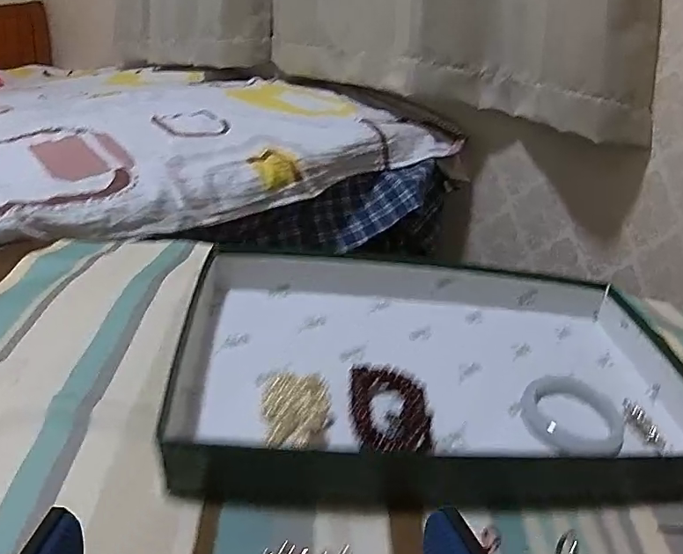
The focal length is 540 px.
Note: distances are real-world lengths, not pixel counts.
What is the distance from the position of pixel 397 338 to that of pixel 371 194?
1.998ft

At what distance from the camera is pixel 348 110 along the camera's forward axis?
1051mm

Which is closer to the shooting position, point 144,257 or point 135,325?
point 135,325

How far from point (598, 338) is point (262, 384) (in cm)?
28.4

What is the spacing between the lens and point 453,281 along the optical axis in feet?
1.381

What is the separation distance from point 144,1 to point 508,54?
3.781 ft

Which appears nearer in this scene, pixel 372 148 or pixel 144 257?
pixel 144 257

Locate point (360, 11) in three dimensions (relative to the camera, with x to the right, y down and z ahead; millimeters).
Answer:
(58, -562, 1049)

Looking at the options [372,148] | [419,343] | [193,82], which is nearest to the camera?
[419,343]

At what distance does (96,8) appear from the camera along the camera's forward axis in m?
1.960

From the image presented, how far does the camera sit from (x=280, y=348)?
0.341 meters

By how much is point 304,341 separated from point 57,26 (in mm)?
2605

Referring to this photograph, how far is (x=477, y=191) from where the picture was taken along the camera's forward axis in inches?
43.84

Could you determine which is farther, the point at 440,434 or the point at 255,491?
the point at 440,434

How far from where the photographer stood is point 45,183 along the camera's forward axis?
587mm

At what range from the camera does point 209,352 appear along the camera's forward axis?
0.325 m

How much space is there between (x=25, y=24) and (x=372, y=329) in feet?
8.679

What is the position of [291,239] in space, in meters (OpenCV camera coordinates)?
(-0.079, -0.061, 0.879)

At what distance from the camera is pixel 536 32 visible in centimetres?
86.5

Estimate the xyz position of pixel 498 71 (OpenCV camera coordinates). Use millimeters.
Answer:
(310, -403, 969)

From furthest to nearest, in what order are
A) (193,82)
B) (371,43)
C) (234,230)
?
(193,82) → (371,43) → (234,230)

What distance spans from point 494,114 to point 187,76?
33.19 inches

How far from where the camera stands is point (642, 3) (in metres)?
0.733
